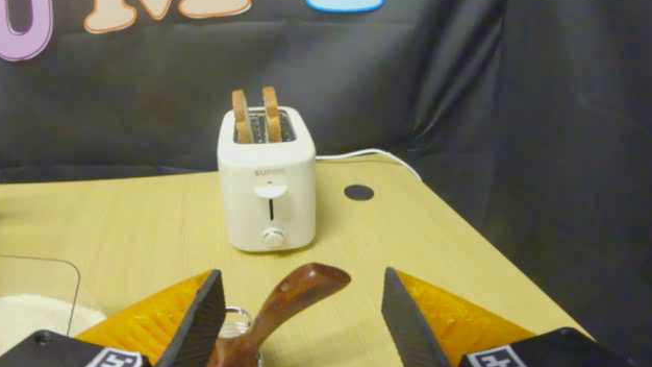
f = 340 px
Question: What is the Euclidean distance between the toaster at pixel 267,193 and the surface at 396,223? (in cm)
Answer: Just about 23.5 cm.

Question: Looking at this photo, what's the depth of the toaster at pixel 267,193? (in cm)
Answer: Depth: 39.2 cm.

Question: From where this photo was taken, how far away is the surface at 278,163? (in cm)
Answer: Close to 39.0 cm.

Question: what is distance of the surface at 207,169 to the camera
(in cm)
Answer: It's roughly 79.2 cm from the lens.

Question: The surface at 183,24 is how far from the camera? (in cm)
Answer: 59.1 cm or so.

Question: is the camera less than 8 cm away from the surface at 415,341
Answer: no

